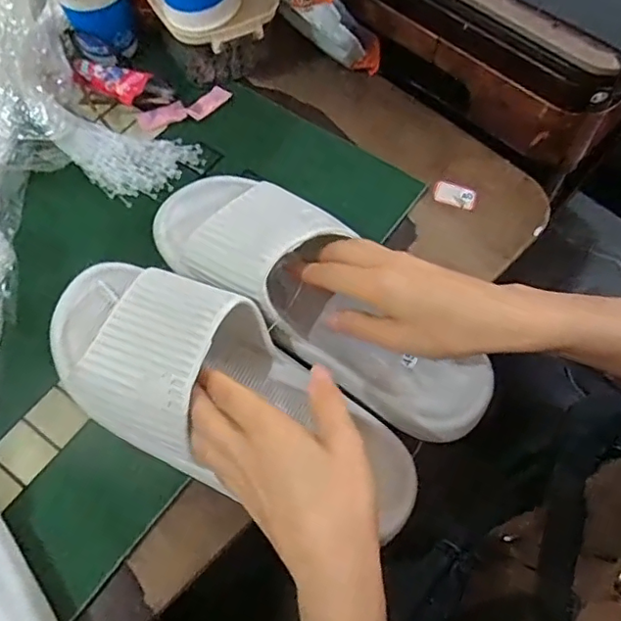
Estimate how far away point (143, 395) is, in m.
0.340
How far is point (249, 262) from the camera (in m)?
0.380
